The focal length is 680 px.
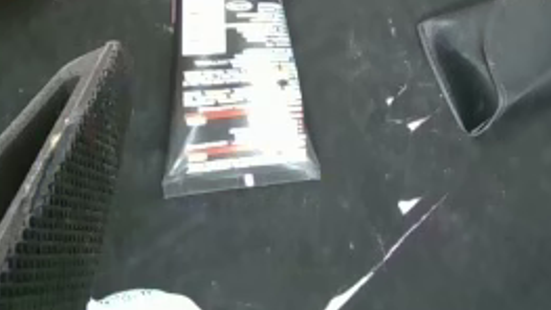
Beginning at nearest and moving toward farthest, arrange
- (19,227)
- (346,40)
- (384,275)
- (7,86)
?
1. (19,227)
2. (7,86)
3. (384,275)
4. (346,40)

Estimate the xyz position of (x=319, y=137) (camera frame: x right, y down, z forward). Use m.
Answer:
(0.023, -0.009, 0.343)

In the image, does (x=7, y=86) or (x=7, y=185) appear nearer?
(x=7, y=185)

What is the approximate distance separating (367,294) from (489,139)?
0.12 m

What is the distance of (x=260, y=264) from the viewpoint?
316mm

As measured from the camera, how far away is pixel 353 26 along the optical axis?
0.37 m

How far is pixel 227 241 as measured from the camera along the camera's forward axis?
1.033 feet

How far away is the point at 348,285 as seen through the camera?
1.065ft

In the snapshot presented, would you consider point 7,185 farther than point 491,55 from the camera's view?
No

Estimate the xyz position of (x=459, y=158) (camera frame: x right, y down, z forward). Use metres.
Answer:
(0.100, 0.001, 0.362)

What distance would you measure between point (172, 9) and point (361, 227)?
14.4 cm

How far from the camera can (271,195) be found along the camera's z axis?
32.7cm

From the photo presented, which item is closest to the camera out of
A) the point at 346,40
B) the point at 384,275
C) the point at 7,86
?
the point at 7,86

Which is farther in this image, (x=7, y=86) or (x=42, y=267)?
(x=7, y=86)

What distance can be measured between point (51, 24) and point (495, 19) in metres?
0.25

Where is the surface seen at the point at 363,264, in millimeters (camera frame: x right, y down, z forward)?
(43, 52, 329)

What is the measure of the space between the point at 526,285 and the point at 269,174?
5.79 inches

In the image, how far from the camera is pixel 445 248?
0.34 m

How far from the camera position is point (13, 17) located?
317mm

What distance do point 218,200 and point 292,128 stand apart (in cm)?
4.8

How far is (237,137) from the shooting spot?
31.8cm

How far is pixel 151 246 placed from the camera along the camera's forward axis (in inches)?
12.01

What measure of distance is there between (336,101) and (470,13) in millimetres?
110
